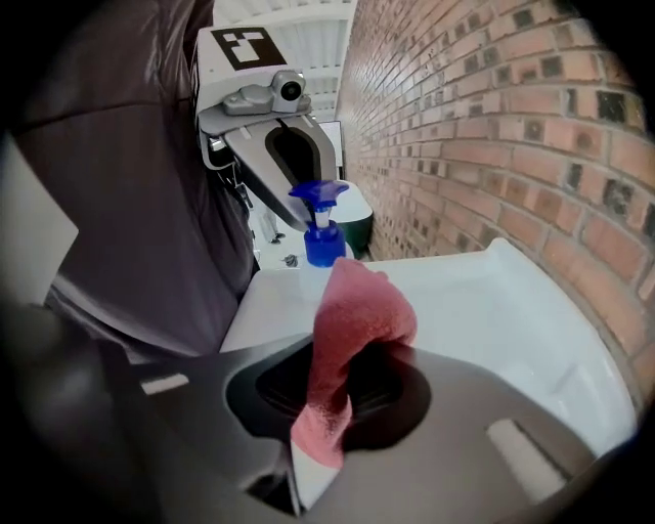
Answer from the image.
deeper object, the pink cloth near (358, 308) vs point (391, 220): point (391, 220)
point (432, 245) vs point (379, 289) farther: point (432, 245)
point (249, 154) camera distance: 9 cm
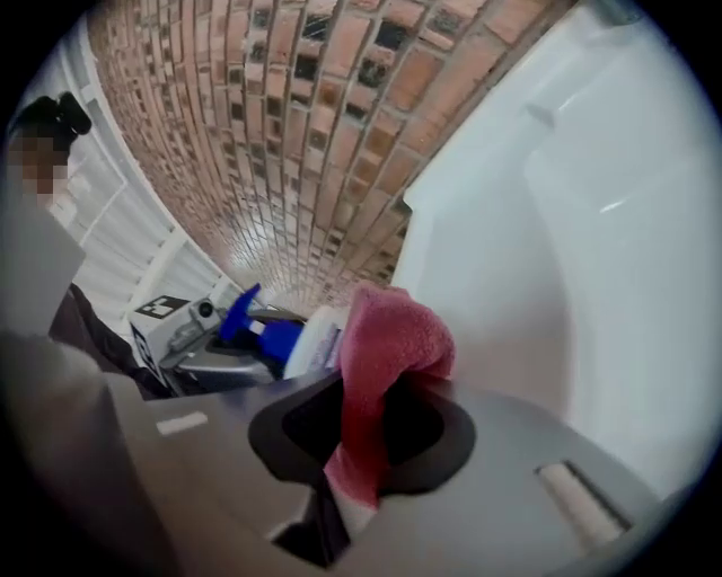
deeper object, point (278, 273) vs the cloth near (385, 345): point (278, 273)
point (388, 277) vs point (475, 353) farther: point (388, 277)
point (208, 345) camera distance: 11 cm
